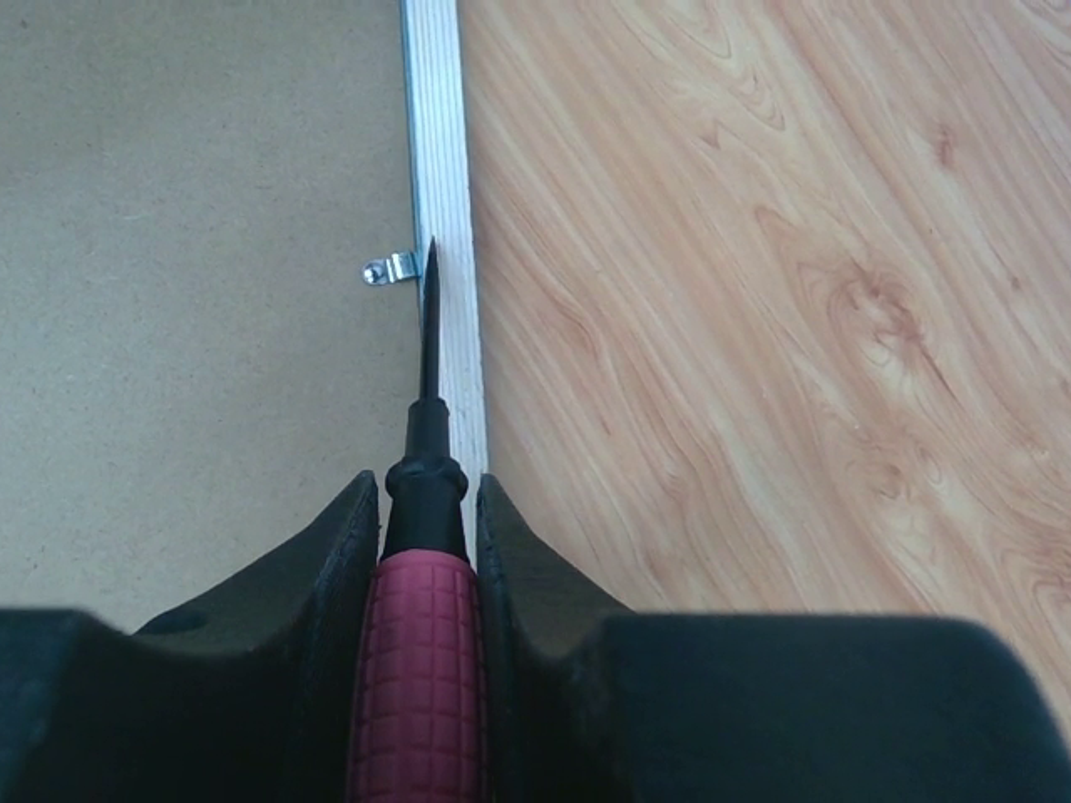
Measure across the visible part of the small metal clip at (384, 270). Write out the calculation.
True span: about 1.7 cm
Edges: (362, 275), (417, 263)
Span in pixels = sqrt((417 - 362)^2 + (275 - 263)^2) = 56 px
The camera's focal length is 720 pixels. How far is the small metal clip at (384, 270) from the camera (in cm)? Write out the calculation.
Depth = focal length * true span / span in pixels = 720 * 1.7 / 56 = 21.9 cm
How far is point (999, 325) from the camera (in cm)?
26.1
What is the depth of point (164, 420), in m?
0.199
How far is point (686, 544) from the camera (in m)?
0.231
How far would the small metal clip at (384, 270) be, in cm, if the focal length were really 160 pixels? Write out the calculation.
Depth = focal length * true span / span in pixels = 160 * 1.7 / 56 = 4.9 cm
